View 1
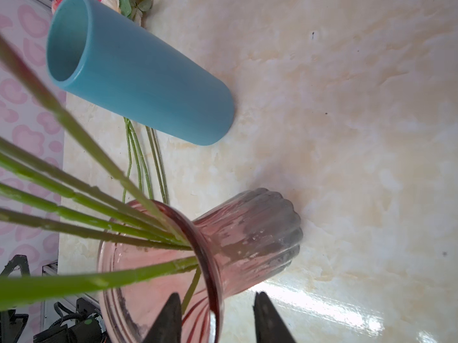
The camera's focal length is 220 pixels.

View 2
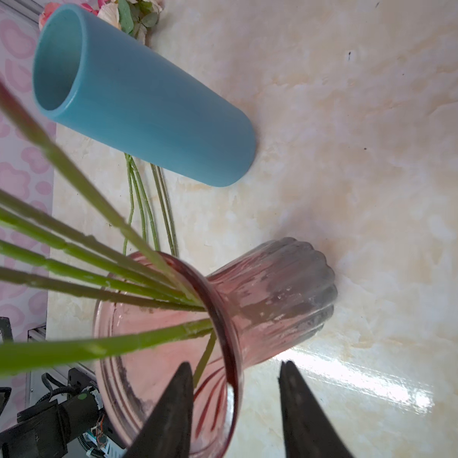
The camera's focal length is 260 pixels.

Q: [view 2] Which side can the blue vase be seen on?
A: Left
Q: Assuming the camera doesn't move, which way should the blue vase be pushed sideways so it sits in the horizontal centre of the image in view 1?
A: Right
